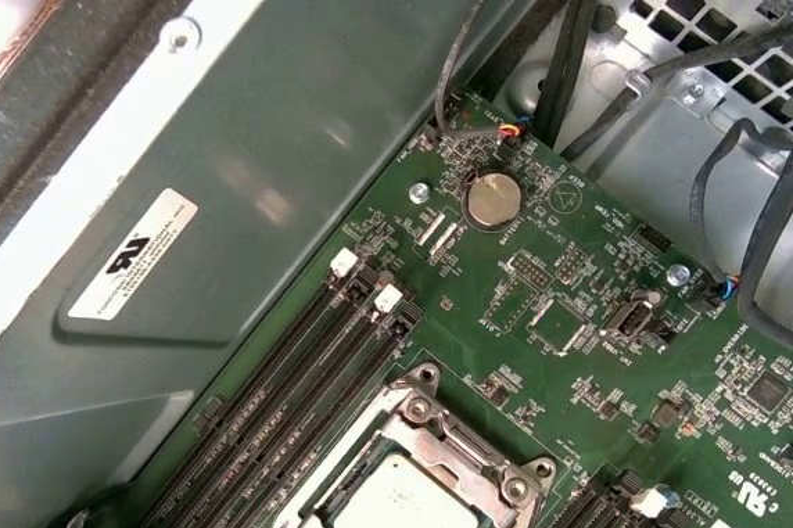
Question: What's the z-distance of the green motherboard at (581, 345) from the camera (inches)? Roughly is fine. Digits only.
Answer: 8

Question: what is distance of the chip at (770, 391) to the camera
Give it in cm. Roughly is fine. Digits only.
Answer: 20

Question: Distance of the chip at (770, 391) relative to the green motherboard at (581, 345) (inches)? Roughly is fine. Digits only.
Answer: 3

